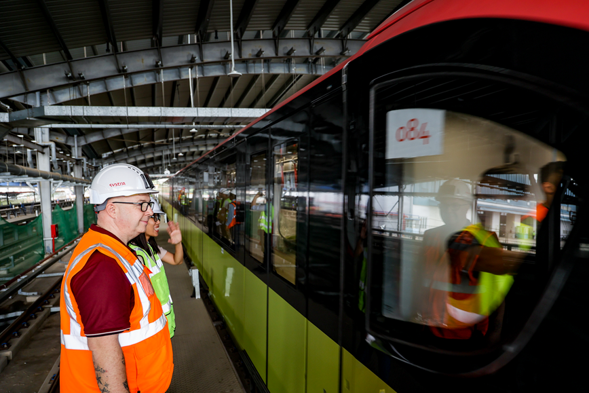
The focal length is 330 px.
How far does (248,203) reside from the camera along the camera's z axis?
3.92m

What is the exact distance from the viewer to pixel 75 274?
1.52 metres

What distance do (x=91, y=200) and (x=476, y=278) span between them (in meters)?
1.96

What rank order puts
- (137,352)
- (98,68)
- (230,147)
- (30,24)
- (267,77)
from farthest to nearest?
(267,77), (98,68), (30,24), (230,147), (137,352)

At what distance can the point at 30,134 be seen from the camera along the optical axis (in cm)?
1311

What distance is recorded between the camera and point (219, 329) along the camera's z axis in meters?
5.51

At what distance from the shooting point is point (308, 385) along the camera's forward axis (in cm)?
229

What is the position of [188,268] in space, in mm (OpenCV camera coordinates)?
(-3079, 2099, 9758)

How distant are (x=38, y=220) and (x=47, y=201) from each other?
10.5ft

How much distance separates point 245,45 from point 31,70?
16.4 ft

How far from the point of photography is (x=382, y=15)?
8.07 meters

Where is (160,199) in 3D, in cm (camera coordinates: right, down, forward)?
(-1415, 36, 3531)

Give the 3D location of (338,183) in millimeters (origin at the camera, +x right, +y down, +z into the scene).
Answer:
(258, -76, 1975)

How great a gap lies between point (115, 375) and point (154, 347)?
9.1 inches

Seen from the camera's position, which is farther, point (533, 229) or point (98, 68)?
point (98, 68)

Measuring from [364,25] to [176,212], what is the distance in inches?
429

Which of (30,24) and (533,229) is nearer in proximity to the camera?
(533,229)

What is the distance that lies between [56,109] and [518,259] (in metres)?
8.45

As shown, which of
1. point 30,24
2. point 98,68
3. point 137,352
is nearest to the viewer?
point 137,352

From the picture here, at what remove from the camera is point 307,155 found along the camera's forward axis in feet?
7.80

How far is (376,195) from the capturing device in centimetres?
162

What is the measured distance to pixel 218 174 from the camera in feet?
18.7

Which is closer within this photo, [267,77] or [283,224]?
[283,224]
